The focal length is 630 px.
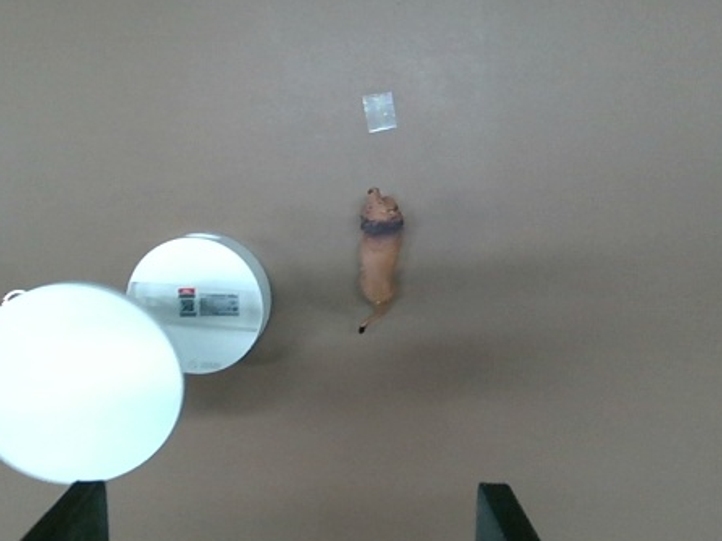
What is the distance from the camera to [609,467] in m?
0.566

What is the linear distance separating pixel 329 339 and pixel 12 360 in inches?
10.90

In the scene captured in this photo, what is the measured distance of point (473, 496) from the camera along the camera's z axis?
577 millimetres

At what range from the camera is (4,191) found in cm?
54.3

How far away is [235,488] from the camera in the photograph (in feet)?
1.920

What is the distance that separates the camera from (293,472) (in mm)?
580

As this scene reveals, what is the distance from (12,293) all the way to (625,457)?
57.1cm

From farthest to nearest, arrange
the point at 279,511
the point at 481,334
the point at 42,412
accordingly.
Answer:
the point at 279,511
the point at 481,334
the point at 42,412

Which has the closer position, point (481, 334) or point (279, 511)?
point (481, 334)

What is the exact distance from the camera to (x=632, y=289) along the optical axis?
0.538m

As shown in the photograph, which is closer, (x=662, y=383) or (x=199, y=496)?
(x=662, y=383)

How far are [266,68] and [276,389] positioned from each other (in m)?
0.280

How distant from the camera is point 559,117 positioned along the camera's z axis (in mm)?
515

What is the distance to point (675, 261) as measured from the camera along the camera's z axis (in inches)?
20.96

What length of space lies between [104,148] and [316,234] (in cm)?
19.9

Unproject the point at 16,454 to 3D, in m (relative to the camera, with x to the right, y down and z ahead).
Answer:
(-0.192, 0.103, 0.342)

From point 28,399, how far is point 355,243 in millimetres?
286

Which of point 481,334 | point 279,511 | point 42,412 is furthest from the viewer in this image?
point 279,511

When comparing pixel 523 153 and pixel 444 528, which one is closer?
pixel 523 153

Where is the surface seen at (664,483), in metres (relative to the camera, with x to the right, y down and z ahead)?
(0.268, 0.188, 0.567)

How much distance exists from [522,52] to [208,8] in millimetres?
260

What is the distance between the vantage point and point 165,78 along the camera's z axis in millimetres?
521

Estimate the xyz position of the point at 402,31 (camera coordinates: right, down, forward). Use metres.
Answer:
(0.033, -0.194, 0.508)
